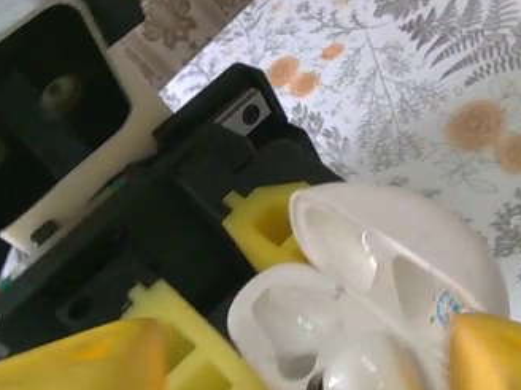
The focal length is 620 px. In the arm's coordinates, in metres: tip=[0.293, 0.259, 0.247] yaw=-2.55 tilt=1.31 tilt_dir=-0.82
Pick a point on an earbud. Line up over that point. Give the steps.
Earbud: pixel (372, 384)
Where the gripper would land: (344, 372)
Offset right in the image ≈ 0.004 m
Offset up in the image ≈ -0.003 m
Image right, in the arm's axes = (cos(yaw), sin(yaw)) = (cos(-2.55), sin(-2.55)) = (-0.830, -0.558)
Image up, in the arm's axes = (-sin(yaw), cos(yaw)) = (0.558, -0.830)
Move = offset right × image right + offset up × image up = 0.004 × (-0.830, -0.558) + (-0.003) × (0.558, -0.830) = (-0.005, 0.000) m
Goal = tip + move = (0.293, 0.259) + (-0.005, 0.000) = (0.288, 0.259) m
Distance to move = √((-0.005)² + 0.000²) = 0.005 m
Lined up to begin with (within 0.02 m)? 0.005 < 0.02, so yes
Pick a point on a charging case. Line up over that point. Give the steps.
Charging case: pixel (401, 265)
Where the gripper would land: (344, 372)
Offset right in the image ≈ 0.015 m
Offset up in the image ≈ 0.012 m
Image right, in the arm's axes = (cos(yaw), sin(yaw)) = (cos(-2.55), sin(-2.55)) = (-0.830, -0.558)
Image up, in the arm's axes = (-sin(yaw), cos(yaw)) = (0.558, -0.830)
Move = offset right × image right + offset up × image up = 0.015 × (-0.830, -0.558) + 0.012 × (0.558, -0.830) = (-0.006, -0.018) m
Goal = tip + move = (0.293, 0.259) + (-0.006, -0.018) = (0.287, 0.241) m
Distance to move = √((-0.006)² + (-0.018)²) = 0.019 m
Lined up to begin with (within 0.02 m)? 0.019 < 0.02, so yes
